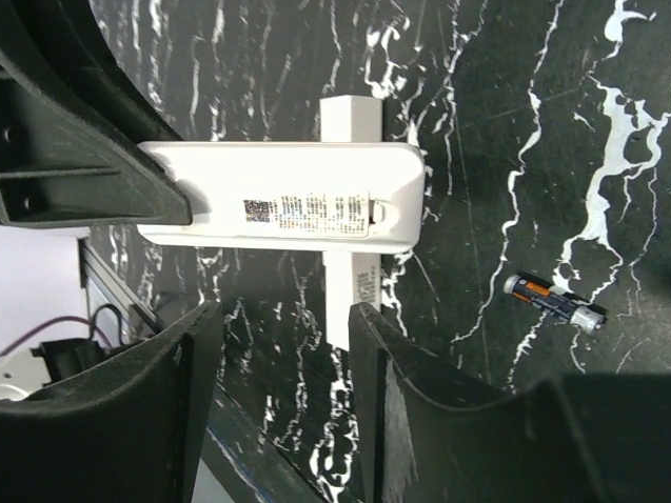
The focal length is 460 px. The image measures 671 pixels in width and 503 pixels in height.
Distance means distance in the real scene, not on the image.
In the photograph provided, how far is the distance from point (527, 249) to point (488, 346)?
5.7 centimetres

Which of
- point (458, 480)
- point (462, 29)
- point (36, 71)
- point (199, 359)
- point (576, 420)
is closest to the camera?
point (576, 420)

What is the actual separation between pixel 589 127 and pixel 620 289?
0.070 m

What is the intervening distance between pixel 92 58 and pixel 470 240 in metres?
0.203

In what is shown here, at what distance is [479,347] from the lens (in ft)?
0.822

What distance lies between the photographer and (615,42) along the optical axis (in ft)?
0.614

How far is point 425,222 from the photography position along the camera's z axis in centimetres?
26.4

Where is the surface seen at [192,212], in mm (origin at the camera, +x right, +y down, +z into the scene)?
(-62, -17, 195)

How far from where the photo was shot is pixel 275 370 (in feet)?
1.300

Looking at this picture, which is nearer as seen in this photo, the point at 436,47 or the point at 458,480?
the point at 458,480

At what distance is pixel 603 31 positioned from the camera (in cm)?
19.0

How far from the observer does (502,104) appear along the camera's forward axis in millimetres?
223

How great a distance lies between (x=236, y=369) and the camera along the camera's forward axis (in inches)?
17.52

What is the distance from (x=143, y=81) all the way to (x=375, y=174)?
1.392 feet

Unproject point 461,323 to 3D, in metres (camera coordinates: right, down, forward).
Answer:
(0.069, 0.040, 0.256)

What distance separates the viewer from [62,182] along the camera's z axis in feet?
0.621

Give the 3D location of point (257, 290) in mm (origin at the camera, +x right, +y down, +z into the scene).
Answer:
(-69, 35, 397)

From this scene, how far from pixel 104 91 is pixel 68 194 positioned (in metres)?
0.050

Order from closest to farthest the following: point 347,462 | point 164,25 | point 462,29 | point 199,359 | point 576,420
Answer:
1. point 576,420
2. point 199,359
3. point 462,29
4. point 347,462
5. point 164,25

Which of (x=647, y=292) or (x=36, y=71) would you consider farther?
(x=647, y=292)

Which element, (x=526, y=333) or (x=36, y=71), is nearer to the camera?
(x=36, y=71)

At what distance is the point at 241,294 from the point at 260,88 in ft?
0.588

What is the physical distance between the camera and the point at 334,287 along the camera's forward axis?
283 mm
